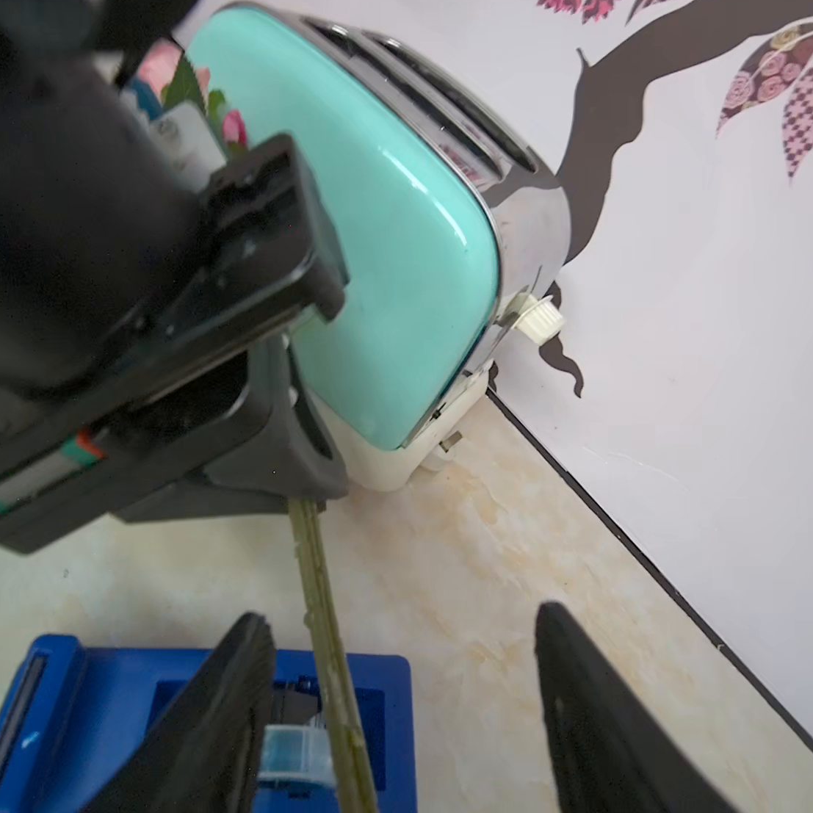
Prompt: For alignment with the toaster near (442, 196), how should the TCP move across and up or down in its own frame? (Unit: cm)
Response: Move the gripper 1.7 centimetres to the right and 4.5 centimetres up.

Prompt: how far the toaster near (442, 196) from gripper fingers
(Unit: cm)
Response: It's 19.2 centimetres.

